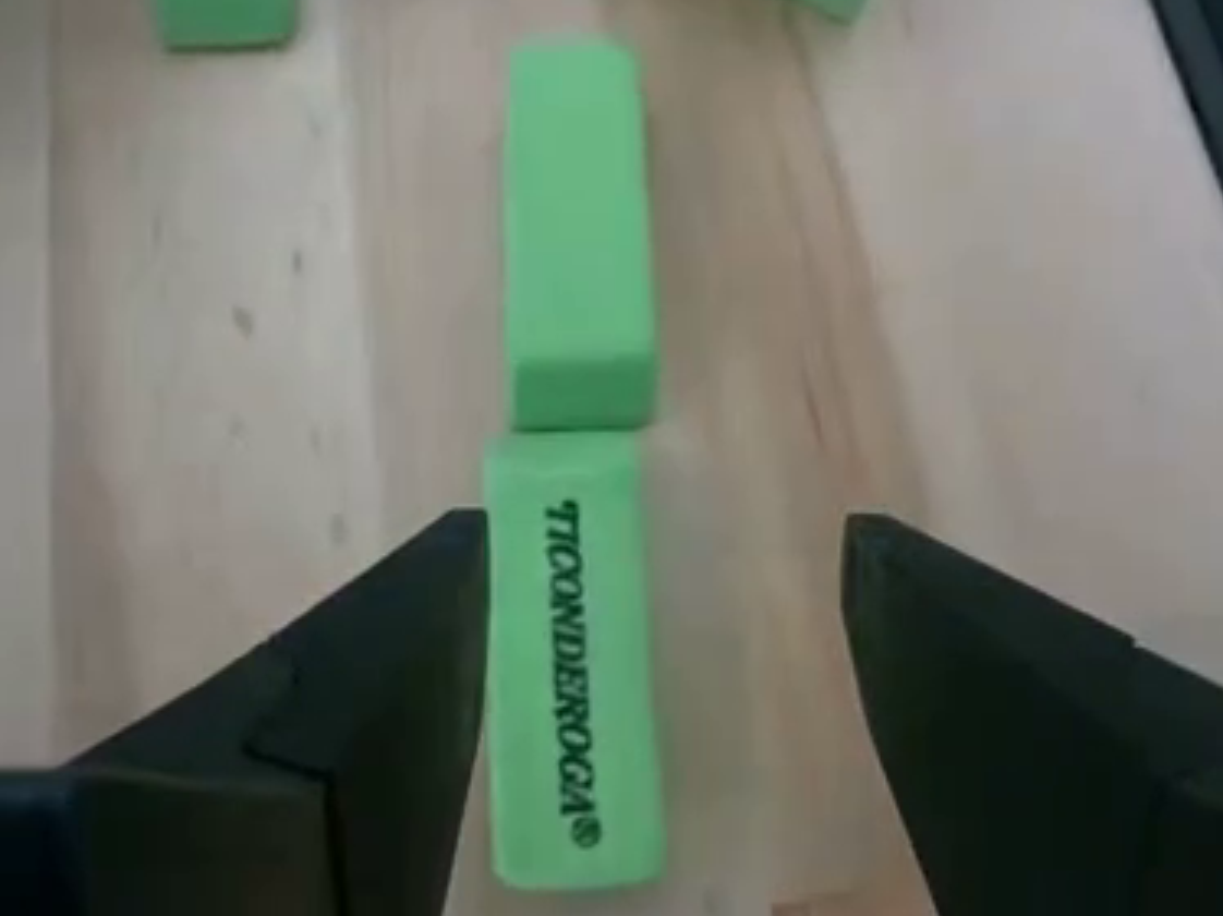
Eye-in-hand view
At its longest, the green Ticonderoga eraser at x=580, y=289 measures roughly 0.060 m.
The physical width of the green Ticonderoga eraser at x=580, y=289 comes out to 0.021 m.
